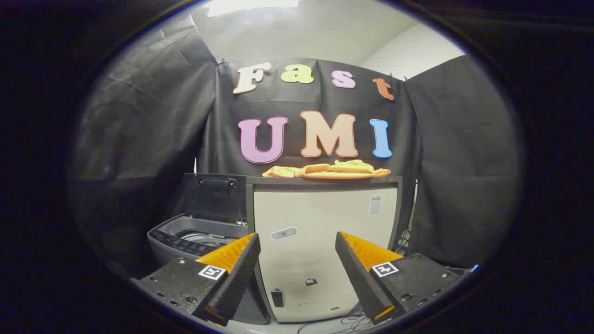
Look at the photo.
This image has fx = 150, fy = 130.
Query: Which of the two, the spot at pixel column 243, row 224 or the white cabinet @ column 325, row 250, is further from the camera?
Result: spot at pixel column 243, row 224
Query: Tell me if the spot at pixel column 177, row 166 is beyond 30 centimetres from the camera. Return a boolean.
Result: true
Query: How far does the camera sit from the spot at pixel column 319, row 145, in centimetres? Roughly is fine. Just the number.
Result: 83
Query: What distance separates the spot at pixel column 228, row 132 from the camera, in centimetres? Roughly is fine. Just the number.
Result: 85
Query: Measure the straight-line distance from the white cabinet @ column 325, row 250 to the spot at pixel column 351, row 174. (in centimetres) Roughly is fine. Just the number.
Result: 21
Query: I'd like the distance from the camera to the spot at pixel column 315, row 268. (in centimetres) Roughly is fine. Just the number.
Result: 30
